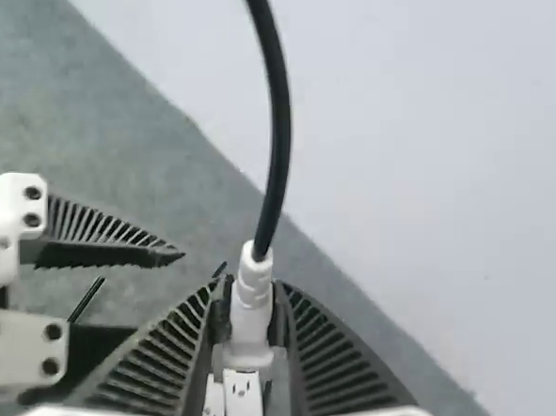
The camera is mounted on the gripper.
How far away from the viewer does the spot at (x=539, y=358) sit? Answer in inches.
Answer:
17.5 in.
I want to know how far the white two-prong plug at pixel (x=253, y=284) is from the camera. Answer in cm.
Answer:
11.8 cm.
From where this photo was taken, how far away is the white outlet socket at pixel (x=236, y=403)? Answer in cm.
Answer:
33.1 cm.
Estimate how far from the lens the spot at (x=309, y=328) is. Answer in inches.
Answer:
4.2 in.
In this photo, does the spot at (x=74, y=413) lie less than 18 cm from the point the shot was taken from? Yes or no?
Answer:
Yes.
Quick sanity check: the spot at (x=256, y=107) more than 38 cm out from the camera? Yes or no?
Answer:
Yes.
